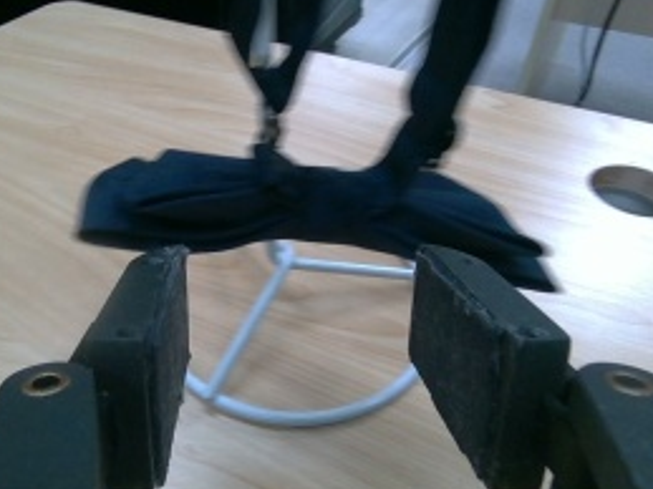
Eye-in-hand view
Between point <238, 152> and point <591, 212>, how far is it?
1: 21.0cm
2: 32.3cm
1
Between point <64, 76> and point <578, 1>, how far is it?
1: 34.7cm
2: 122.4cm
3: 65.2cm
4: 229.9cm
2
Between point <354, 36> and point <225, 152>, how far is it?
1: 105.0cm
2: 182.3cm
2
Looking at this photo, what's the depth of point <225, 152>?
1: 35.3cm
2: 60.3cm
1
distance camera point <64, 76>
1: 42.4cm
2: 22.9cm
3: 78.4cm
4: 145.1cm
1
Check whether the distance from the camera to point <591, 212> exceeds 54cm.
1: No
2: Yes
1
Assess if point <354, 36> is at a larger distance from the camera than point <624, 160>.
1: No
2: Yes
2
